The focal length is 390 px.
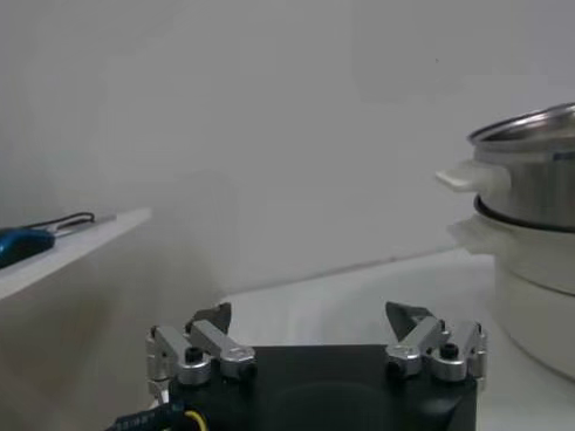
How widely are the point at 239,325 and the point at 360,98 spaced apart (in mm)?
425

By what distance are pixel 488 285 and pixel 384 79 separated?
36.5 cm

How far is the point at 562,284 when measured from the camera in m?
0.311

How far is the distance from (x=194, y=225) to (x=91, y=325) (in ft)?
1.077

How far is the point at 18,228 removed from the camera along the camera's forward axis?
1.437 feet

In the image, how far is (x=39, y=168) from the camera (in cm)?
73.7

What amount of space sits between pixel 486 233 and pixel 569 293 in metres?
0.081

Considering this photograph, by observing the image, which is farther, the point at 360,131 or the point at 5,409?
the point at 5,409

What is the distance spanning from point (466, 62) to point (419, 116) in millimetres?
110

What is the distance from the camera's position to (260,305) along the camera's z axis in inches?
26.37

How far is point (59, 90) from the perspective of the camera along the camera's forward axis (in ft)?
2.293

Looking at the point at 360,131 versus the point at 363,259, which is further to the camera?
the point at 363,259

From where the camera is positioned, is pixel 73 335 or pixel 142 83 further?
pixel 73 335

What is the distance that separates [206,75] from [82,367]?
2.218 ft

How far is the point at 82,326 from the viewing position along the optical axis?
814 mm

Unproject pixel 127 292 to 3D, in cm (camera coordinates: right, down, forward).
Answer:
(-32.7, 15.7, 78.3)

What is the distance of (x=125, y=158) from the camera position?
2.352 feet

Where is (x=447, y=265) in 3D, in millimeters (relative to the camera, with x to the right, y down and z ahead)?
(268, 83, 637)

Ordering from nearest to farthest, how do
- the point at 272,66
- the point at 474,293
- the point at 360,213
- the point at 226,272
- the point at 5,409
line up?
1. the point at 474,293
2. the point at 272,66
3. the point at 360,213
4. the point at 226,272
5. the point at 5,409

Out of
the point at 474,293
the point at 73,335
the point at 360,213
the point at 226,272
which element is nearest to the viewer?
the point at 474,293

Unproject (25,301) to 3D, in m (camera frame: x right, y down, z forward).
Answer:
(-0.559, 0.183, 0.814)

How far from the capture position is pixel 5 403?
2.898ft

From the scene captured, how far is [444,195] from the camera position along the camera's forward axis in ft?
2.231
